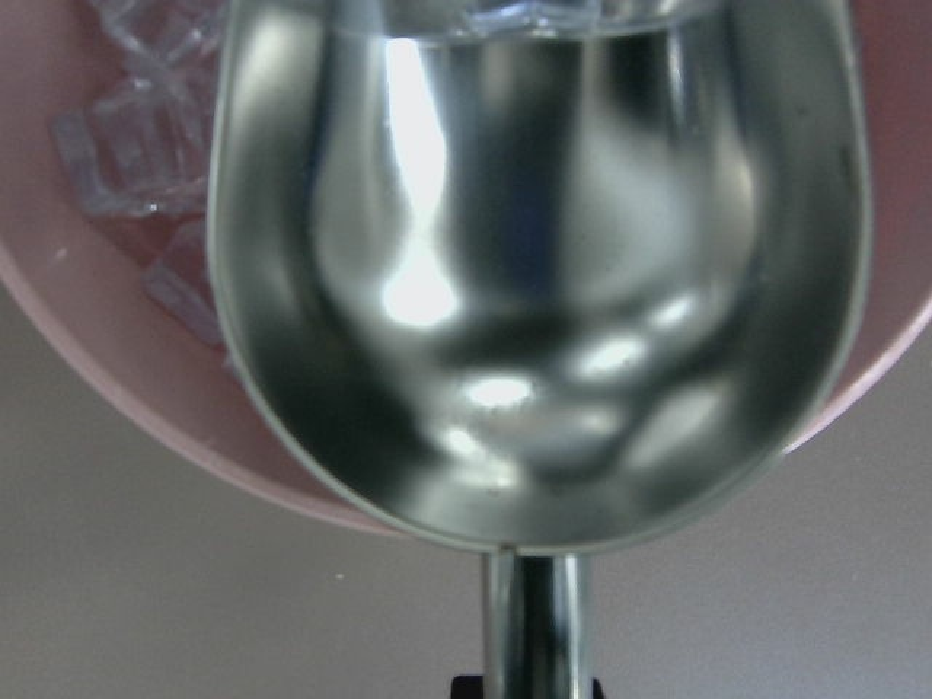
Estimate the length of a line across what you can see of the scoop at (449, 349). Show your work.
Physical size: about 9.8 cm
Edges: (232, 349), (846, 349)
Size in pixels = 846 - 232 = 614 px
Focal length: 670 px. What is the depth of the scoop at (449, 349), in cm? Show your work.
Distance = focal length * physical size / size in pixels = 670 * 9.8 / 614 = 10.7 cm
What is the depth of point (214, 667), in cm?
22.8
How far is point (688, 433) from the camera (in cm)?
10.5
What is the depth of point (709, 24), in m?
0.116
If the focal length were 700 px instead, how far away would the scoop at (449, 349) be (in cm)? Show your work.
Distance = focal length * physical size / size in pixels = 700 * 9.8 / 614 = 11.2 cm
